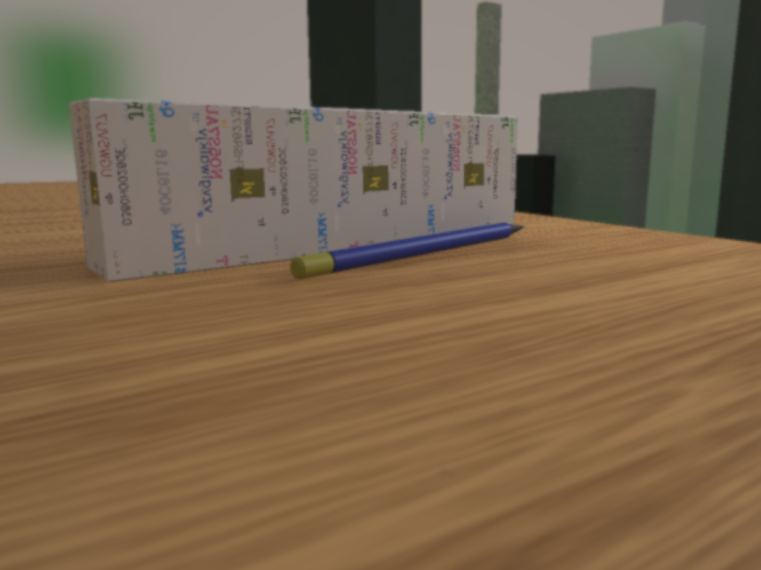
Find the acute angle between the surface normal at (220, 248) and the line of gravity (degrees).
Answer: 90
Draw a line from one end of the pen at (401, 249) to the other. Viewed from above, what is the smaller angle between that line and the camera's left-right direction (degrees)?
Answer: 46
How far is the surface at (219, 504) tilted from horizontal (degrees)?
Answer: 0
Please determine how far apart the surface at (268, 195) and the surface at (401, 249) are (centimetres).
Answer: 5.3
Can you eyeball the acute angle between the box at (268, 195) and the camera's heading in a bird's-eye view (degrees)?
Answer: 55
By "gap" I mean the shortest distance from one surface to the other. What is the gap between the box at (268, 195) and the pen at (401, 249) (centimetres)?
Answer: 0.6
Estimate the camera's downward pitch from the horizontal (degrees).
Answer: 13
